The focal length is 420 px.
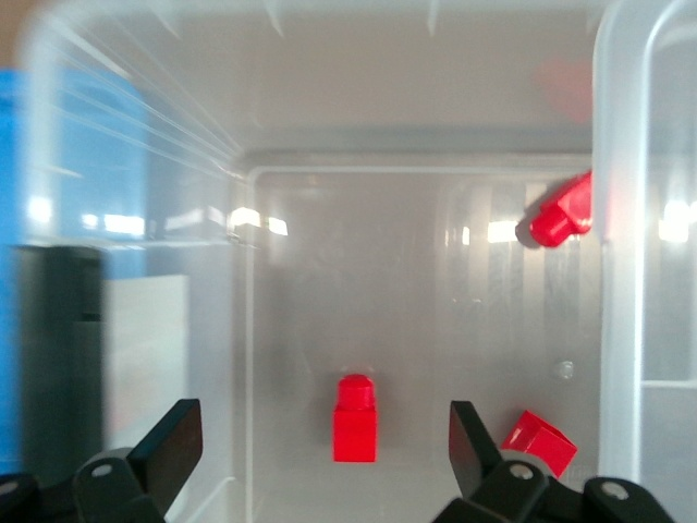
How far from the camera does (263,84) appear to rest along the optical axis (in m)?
0.22

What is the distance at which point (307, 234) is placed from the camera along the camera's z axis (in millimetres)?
331

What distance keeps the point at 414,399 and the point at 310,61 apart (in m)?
0.25

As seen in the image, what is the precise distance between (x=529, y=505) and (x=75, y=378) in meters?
0.17

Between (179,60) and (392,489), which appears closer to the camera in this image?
(179,60)

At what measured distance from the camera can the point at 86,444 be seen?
0.17m

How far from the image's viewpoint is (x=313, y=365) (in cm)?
33.5

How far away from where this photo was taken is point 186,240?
326 millimetres

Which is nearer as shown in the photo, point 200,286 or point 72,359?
point 72,359

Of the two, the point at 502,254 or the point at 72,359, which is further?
the point at 502,254

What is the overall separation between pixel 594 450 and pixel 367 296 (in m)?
0.21

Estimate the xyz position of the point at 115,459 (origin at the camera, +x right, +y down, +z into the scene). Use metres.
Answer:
(-0.062, 0.051, 0.110)

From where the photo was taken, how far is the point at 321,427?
13.24 inches

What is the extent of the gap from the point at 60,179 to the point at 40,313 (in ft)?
0.18

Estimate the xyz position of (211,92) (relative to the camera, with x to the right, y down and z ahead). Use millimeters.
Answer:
(-75, -93, 225)

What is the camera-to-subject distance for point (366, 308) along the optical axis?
331mm

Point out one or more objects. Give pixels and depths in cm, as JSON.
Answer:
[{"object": "red block", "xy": [355, 420], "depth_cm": 29.5}]

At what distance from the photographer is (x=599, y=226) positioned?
8.42 inches
